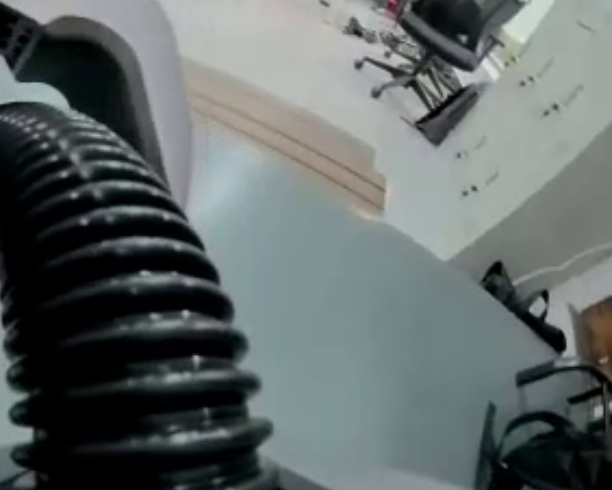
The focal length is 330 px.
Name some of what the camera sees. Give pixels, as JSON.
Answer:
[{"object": "hose", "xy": [118, 308]}]

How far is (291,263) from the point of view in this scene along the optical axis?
58.6 centimetres

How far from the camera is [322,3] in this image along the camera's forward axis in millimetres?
3312

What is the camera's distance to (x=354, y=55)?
248.7 centimetres

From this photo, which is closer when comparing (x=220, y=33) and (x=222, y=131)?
(x=222, y=131)

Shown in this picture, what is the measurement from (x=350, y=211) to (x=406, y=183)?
974mm

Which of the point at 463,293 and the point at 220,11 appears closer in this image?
the point at 463,293

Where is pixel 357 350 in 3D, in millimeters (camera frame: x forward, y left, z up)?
(559, -90, -171)

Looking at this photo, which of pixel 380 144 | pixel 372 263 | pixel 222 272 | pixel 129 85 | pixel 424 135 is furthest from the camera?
pixel 424 135

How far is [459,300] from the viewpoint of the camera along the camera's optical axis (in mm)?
777

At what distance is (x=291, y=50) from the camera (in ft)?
6.783

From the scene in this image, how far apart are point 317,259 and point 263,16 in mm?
2502

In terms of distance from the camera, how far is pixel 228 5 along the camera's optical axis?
2.271 meters

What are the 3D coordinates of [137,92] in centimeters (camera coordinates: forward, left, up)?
(9.9, 5.5, 5.6)

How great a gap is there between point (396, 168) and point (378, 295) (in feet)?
3.759

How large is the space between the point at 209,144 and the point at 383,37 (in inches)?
126.12

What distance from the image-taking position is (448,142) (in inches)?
73.96

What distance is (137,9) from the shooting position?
0.089 metres
